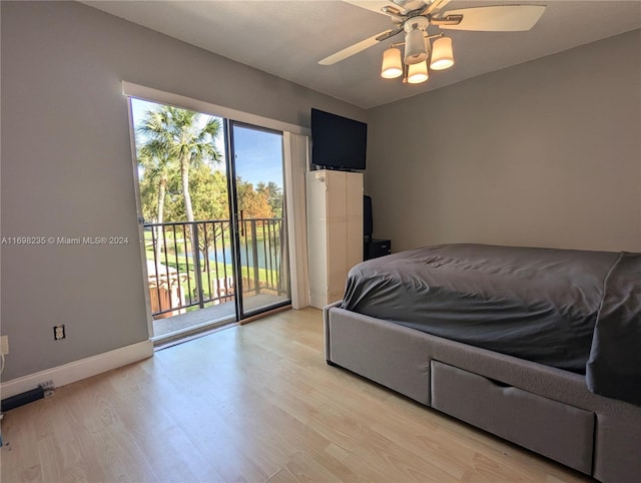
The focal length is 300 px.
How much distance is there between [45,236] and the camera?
6.20 feet

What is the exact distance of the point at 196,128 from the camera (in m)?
4.46

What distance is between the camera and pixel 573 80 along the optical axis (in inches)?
107

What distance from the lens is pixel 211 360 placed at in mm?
2293

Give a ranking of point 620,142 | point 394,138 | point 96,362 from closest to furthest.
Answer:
point 96,362 → point 620,142 → point 394,138

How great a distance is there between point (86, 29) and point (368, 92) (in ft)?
8.90

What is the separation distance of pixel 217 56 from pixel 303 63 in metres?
0.78

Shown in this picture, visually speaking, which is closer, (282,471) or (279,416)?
(282,471)

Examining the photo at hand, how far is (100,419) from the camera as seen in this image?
1646 mm

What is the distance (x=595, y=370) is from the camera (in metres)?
1.09

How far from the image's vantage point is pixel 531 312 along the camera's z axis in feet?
4.39

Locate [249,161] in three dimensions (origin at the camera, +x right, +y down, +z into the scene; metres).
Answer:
(-0.72, -0.81, 3.11)

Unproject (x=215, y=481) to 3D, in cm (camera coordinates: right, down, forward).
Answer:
(-43, 99, 126)

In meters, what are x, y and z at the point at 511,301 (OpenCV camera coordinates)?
(0.88, 0.28, 1.41)

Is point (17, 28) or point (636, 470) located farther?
point (17, 28)

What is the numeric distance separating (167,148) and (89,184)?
2.68 metres

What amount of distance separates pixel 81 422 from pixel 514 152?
4030mm

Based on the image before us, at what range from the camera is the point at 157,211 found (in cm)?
469

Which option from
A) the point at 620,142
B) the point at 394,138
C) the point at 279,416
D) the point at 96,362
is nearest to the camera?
the point at 279,416

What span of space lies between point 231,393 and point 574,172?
3394 millimetres

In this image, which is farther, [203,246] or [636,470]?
[203,246]

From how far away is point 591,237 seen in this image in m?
2.75

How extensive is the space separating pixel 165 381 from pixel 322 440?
117 cm
